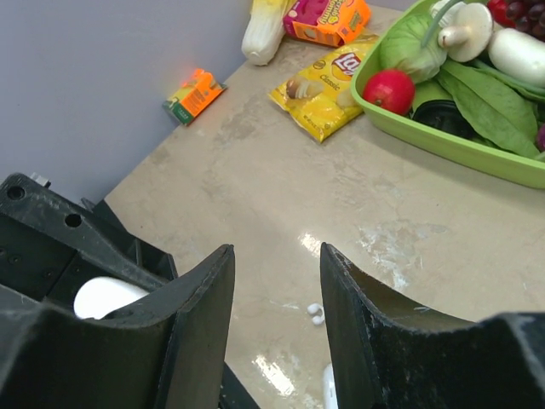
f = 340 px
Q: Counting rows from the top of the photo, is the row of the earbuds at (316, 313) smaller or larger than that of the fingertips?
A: Larger
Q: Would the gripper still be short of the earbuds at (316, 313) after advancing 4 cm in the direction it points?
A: Yep
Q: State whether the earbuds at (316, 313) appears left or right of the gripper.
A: Right
